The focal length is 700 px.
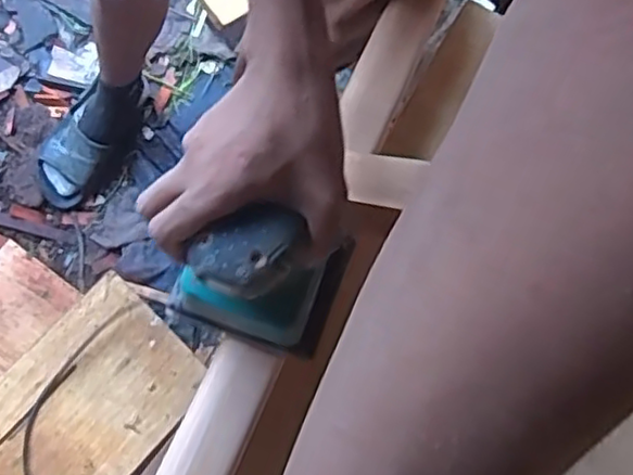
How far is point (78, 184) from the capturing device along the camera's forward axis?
3.748 feet

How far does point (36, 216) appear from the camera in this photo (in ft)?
3.754

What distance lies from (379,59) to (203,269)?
301mm

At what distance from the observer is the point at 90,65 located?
119.7 cm

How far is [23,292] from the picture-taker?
109.0 centimetres

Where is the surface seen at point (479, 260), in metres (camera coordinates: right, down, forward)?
(0.034, 0.004, 0.168)

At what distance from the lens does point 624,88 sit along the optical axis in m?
0.152

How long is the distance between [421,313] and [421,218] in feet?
0.083

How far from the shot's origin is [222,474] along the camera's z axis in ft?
1.577

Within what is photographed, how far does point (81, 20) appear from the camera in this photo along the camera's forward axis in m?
1.193

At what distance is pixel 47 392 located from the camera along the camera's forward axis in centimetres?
105.3

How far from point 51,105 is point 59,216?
7.92 inches

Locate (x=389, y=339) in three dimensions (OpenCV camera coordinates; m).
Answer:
(0.016, 0.024, 0.183)

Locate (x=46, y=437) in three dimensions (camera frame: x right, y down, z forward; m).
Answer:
(-0.417, 0.309, 1.051)

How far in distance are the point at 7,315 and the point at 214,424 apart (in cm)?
73.0

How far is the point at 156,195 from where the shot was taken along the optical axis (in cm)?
41.1
